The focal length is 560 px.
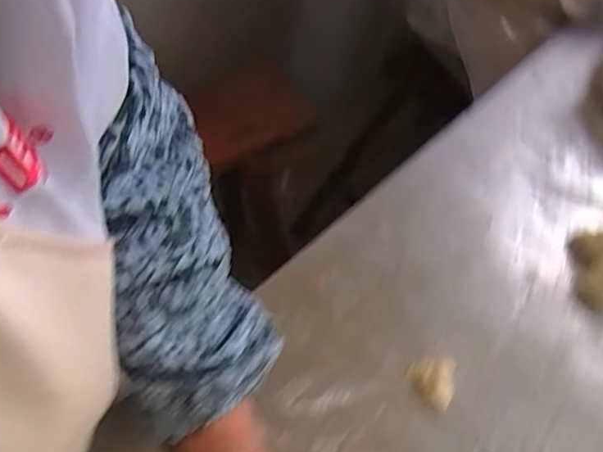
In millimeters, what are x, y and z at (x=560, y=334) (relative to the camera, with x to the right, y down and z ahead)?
(239, 100, 514)

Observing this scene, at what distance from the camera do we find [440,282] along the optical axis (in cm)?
51.9

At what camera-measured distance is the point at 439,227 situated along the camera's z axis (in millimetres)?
549

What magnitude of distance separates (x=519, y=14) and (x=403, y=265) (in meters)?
0.52

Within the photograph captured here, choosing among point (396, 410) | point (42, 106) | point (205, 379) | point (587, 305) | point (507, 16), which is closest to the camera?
point (42, 106)

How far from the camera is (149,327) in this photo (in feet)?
1.17

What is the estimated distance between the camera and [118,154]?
0.30m

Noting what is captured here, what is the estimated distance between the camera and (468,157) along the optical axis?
0.61 metres

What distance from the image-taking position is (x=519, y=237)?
0.56m

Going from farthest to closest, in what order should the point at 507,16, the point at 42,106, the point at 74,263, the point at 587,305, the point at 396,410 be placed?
the point at 507,16, the point at 587,305, the point at 396,410, the point at 74,263, the point at 42,106

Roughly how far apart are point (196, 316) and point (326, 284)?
16.0cm

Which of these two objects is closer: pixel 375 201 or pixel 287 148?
pixel 375 201

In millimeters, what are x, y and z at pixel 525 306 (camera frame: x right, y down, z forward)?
(208, 75, 519)

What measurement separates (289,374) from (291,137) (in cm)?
47.8

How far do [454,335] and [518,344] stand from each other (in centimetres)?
6.1

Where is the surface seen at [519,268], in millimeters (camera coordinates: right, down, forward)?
(211, 41, 542)

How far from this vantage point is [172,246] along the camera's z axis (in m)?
0.36

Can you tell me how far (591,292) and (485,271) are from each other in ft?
0.34

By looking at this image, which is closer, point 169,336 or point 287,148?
point 169,336

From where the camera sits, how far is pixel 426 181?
1.901 feet

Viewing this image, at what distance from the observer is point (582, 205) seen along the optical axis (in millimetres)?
578

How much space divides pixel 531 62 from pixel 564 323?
346mm

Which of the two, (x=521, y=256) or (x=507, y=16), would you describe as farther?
(x=507, y=16)
